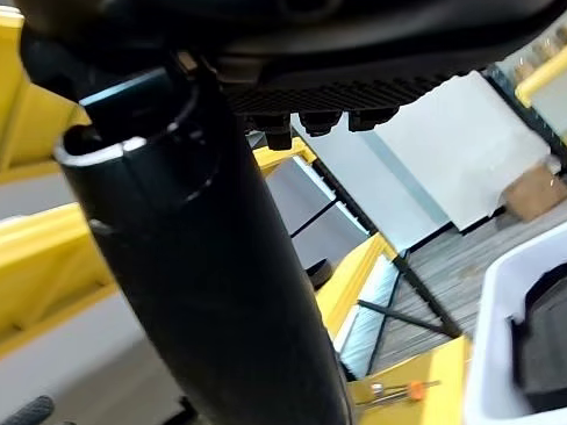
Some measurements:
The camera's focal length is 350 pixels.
Along the viewing direction, how far away is the spot at pixel (x=251, y=237)? 6.3 cm or so.
How far off is the spot at pixel (x=278, y=84) from whoever took this picture? It's roughly 6.4 cm from the lens.
I want to know how far the spot at pixel (x=209, y=380) is from the camera. Looks like 7.1 cm.
Camera-to-spot at pixel (x=196, y=366) range? Depth: 6.9 cm.
How far off is the spot at pixel (x=212, y=287) from whoever took this picture? The depth is 6.2 cm.
Under 3 cm from the camera, the spot at pixel (x=293, y=266)? (yes/no) no
Is the spot at pixel (x=185, y=386) in excess of 13 cm from the lens? (yes/no) no
